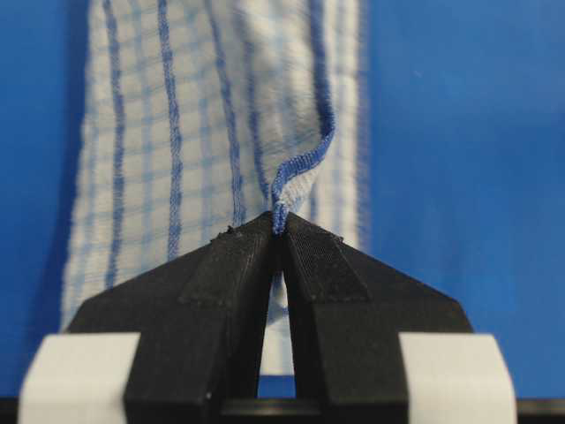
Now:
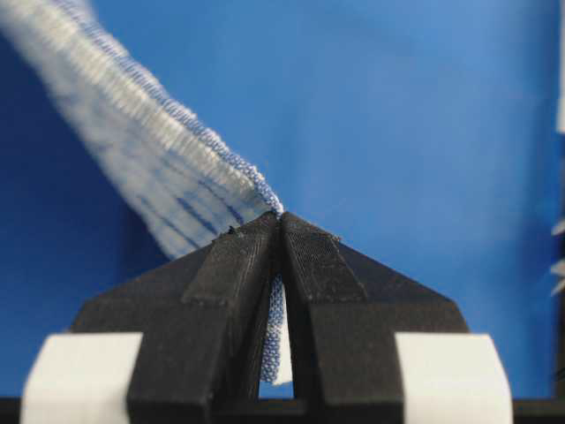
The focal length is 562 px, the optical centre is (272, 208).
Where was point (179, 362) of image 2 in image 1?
on the gripper
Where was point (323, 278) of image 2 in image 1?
on the gripper
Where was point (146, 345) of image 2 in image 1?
on the gripper
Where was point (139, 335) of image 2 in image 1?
on the gripper
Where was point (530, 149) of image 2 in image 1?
out of view
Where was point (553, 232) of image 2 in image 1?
out of view
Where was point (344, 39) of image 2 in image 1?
out of view
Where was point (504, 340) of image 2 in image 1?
out of view
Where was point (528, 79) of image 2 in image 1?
out of view
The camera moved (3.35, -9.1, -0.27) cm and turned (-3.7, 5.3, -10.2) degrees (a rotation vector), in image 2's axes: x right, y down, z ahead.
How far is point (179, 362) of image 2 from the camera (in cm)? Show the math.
Same point in image 1: it moves with the camera, so can't triangulate
Depth ≈ 7.6 cm
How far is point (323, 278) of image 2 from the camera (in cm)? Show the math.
Same point in image 1: it moves with the camera, so can't triangulate
Depth ≈ 10.6 cm
